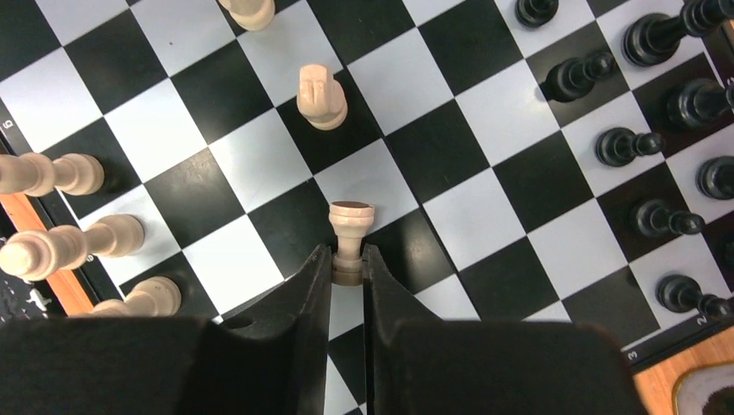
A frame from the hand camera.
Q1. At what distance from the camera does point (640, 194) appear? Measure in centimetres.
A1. 15.0

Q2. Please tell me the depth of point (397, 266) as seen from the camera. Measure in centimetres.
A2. 15.3

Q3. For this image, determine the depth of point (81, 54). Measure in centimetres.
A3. 14.8

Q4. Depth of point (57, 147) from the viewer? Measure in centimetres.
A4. 15.1

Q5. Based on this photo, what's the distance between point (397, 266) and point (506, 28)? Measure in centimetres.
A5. 10.4

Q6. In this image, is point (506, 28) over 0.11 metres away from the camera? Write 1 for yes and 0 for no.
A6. 1

